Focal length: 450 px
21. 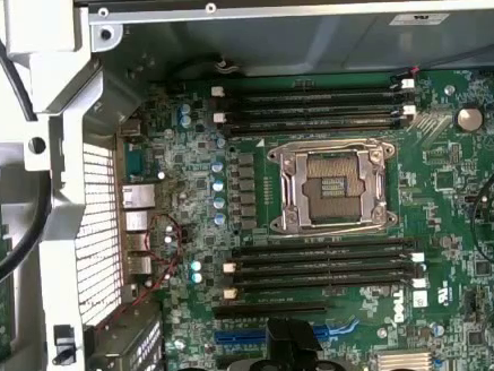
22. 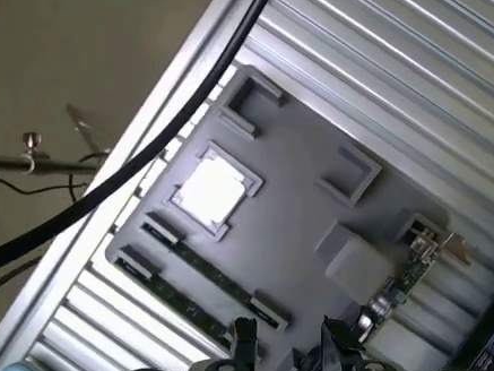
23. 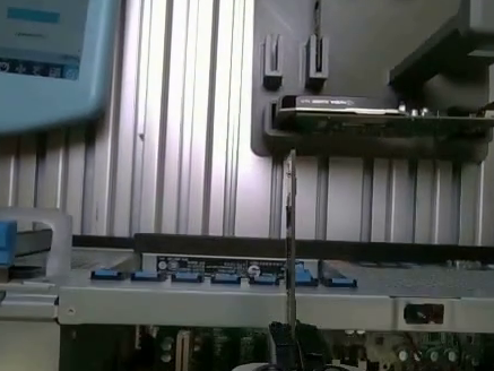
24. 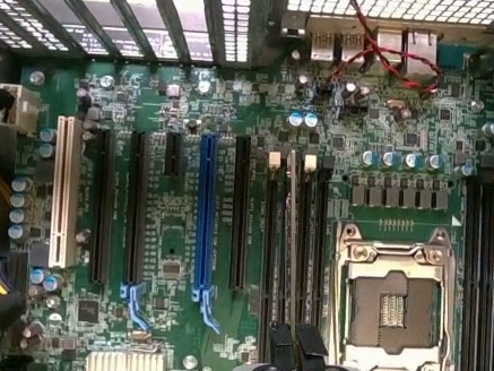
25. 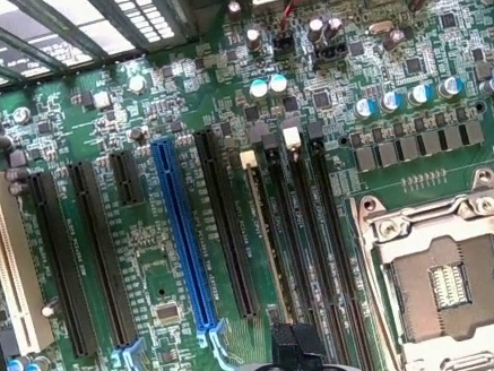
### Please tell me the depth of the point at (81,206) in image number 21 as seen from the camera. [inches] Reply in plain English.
The camera is 8.9 inches from the point at (81,206) in image number 21.

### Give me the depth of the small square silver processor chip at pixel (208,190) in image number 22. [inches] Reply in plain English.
About 14.3 inches.

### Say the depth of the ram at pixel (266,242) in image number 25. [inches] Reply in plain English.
The ram at pixel (266,242) in image number 25 sits about 8.3 inches away.

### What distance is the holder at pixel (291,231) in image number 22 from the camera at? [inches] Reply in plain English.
Its depth is about 14.6 inches.

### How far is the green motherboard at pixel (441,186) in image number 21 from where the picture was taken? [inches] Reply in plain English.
Maybe 14.0 inches.

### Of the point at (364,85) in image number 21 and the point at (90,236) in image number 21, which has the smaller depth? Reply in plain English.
That would be the point at (90,236) in image number 21.

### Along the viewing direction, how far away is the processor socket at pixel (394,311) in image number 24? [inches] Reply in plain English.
The camera is 10.5 inches from the processor socket at pixel (394,311) in image number 24.

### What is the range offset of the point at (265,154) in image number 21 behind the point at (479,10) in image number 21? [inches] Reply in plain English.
Something like 5.5 inches.

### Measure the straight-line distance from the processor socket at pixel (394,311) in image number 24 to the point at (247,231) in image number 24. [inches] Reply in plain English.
Close to 4.1 inches.

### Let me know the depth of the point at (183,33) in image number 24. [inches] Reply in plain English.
9.0 inches or so.

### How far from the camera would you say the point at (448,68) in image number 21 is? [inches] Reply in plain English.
Its depth is about 14.0 inches.

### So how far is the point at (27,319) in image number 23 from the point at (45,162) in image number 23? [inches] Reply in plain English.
approx 7.9 inches

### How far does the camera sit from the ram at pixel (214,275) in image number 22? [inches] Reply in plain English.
14.3 inches or so.

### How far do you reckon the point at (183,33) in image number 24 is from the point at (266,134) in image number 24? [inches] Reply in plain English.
approx 3.1 inches

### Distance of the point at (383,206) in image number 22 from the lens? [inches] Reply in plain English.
The point at (383,206) in image number 22 sits about 14.3 inches away.

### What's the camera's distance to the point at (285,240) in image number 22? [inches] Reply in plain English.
The depth is 14.6 inches.

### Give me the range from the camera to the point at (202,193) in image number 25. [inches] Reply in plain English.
8.5 inches.

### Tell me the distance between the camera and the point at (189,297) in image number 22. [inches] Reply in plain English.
It's about 14.9 inches away.

